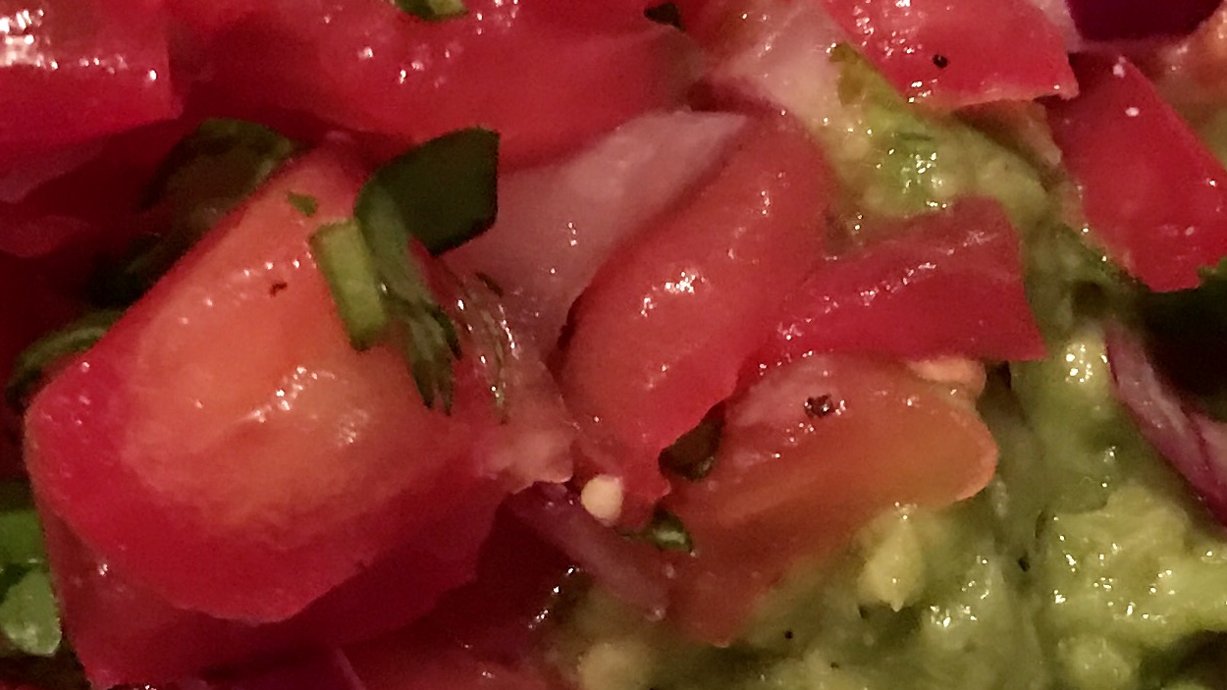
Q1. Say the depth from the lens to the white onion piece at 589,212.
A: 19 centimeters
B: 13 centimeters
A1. A: 19 centimeters

